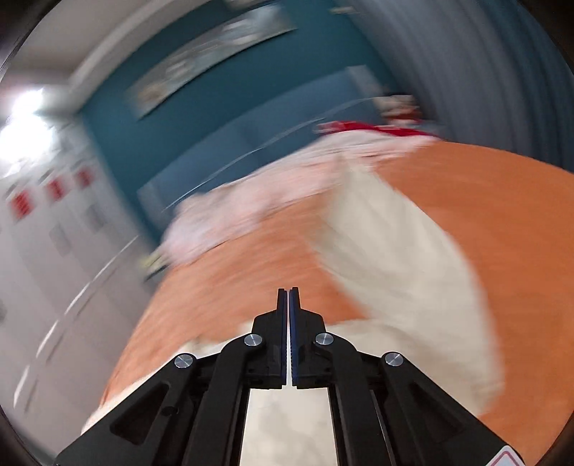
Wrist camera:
Q: Work out whether the spot at pixel (419, 184) or the spot at pixel (326, 321) is the more distant one.
A: The more distant is the spot at pixel (419, 184).
Q: Which of the spot at pixel (311, 218) or the spot at pixel (342, 137) is the shorter distance from the camera?
A: The spot at pixel (311, 218) is nearer.
Q: Distance of the spot at pixel (131, 110) from the lens, in meters?
A: Roughly 1.29m.
Q: For this image, is the spot at pixel (349, 90) less than 0.6m away from the camera?
A: No.
Q: Distance of the spot at pixel (342, 137) relative to the spot at pixel (131, 110), in meters?
A: About 1.71m, straight-line.
Q: How much distance separates the camera from the spot at pixel (239, 112), in meters?
A: About 1.37m.
